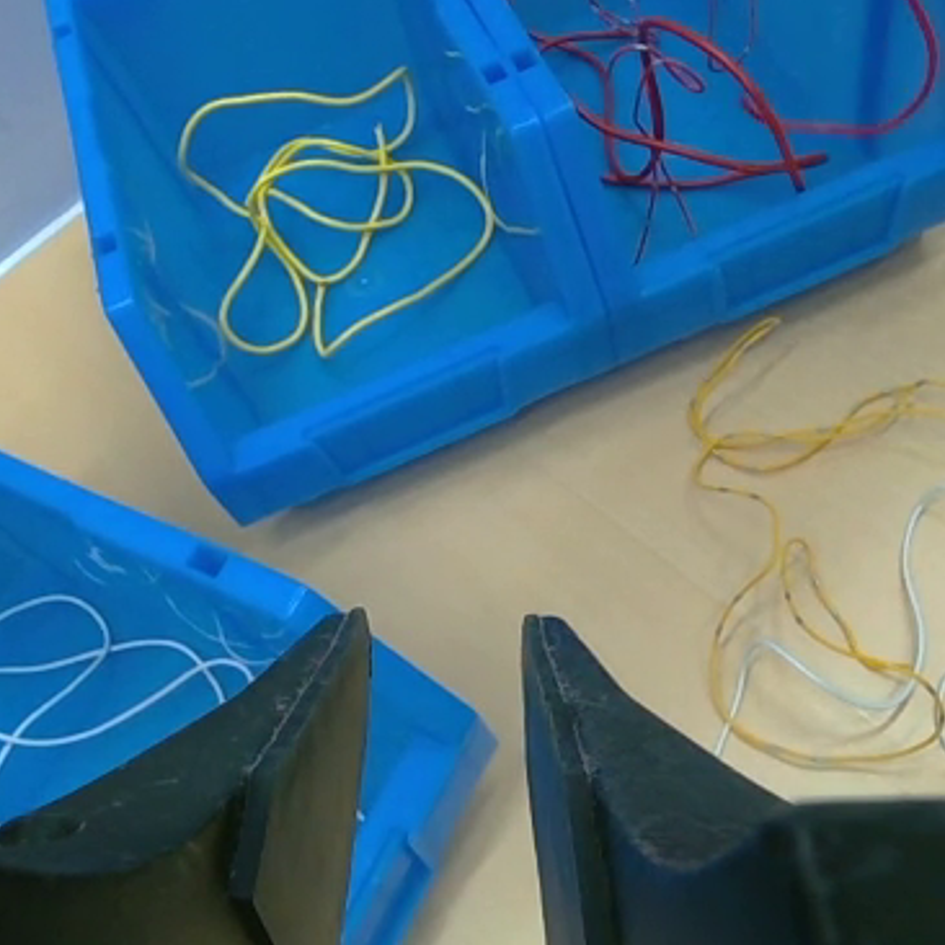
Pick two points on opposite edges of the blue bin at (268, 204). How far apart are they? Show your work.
True span ≈ 14.9 cm
Edges: (100, 278), (523, 93)
Span in pixels = √((523 − 100)² + (278 − 93)²) = 462 px
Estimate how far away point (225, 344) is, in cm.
42.0
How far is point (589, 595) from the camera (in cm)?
35.7
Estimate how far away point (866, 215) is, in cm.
35.5
